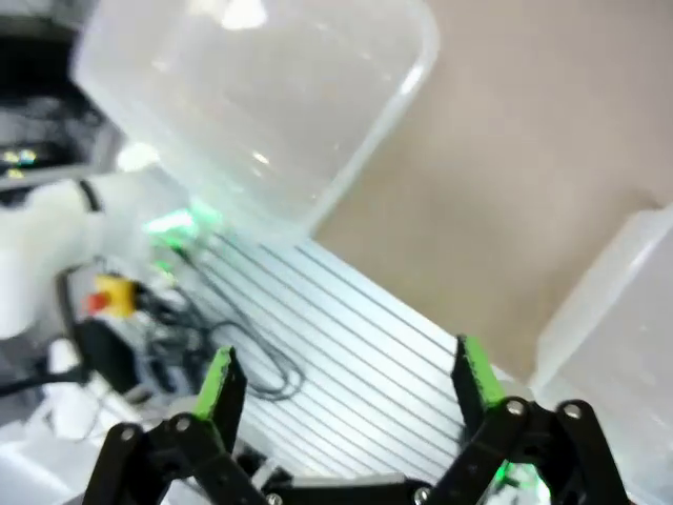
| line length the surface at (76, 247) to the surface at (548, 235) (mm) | 517 |
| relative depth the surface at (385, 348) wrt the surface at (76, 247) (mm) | 135 |
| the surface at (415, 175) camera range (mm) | 324 |
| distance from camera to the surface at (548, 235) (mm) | 296 |
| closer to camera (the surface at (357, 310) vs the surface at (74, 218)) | surface at (74, 218) |
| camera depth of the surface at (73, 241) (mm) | 388 |
